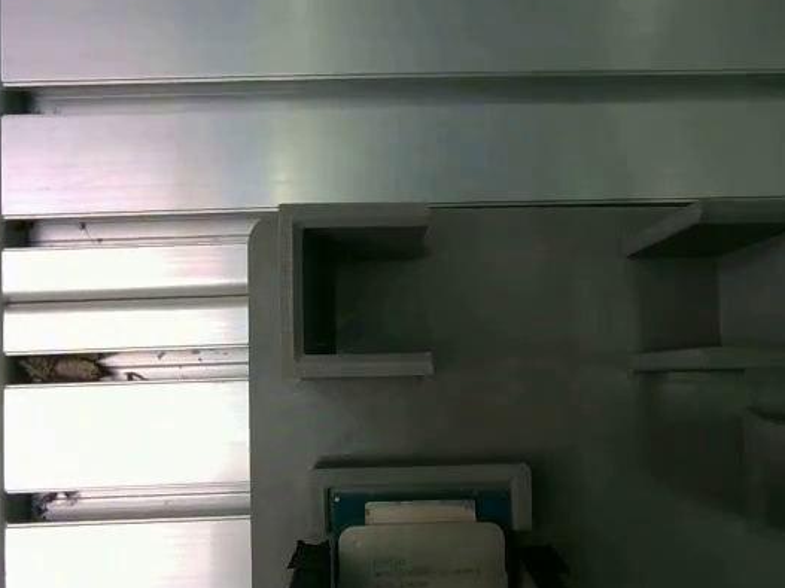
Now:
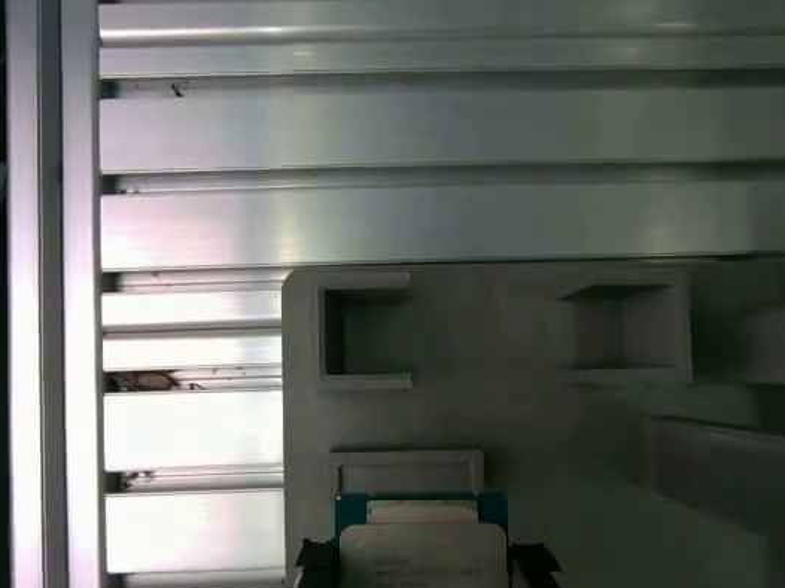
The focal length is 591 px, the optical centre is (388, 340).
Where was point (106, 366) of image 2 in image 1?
[9, 349]
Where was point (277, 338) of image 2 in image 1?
[245, 308]
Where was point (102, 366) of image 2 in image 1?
[2, 348]
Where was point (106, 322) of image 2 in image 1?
[9, 288]
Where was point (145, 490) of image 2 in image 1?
[63, 518]
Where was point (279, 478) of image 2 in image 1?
[246, 502]
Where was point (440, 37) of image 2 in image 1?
out of view
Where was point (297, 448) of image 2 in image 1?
[268, 461]
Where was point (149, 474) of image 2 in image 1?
[71, 495]
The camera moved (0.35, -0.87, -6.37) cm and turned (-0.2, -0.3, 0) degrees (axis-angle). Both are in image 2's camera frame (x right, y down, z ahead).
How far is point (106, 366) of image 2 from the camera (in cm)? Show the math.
Same point in image 1: (9, 349)
Lens distortion: small
With the camera's turn undone = (9, 349) rotated by (0.2, 0.3, 0) degrees = (13, 347)
Shift in x = 13 - 106 = -93 px
Pixels from centre = 13 - 388 = -375 px
Depth = (focal length * move right - pixels from centre * move ahead) / shift = (591 * 0.35 - (-375) * (-6.37)) / (-93) = (206.85 - 2388.75) / (-93) = -2181.9 / (-93) = 23.5 cm
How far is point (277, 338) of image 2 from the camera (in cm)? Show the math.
Same point in image 1: (245, 308)
Lens distortion: small
With the camera's turn undone = (245, 308) rotated by (0.2, 0.3, 0) degrees = (248, 306)
Shift in y = 306 - 338 = -32 px
Pixels from centre = 306 - 340 = -34 px
Depth = (focal length * move down - pixels from centre * move ahead) / shift = (591 * (-0.87) - (-34) * (-6.37)) / (-32) = (-514.17 - 216.58) / (-32) = -730.75 / (-32) = 22.8 cm
